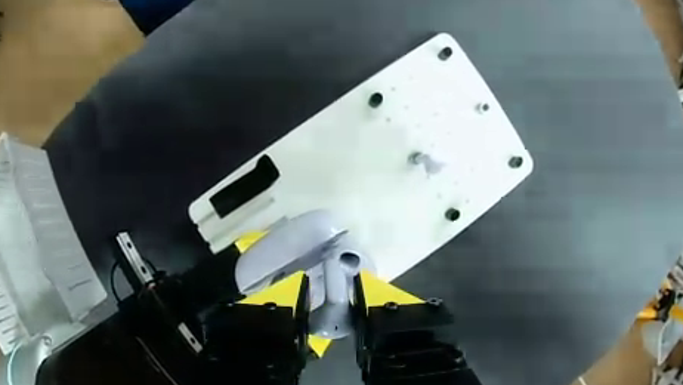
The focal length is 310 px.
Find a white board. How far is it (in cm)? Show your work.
Location: (345, 165)
Edge pixels: (314, 115), (414, 264)
Span in the image = √((414 - 314)² + (264 - 115)²) = 179 px
Actual span ≈ 15.8 cm
Depth = focal length × actual span / span in the image = 310 × 15.8 / 179 = 27.4 cm
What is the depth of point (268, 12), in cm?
27.9
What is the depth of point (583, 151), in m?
0.272
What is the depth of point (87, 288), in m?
0.250
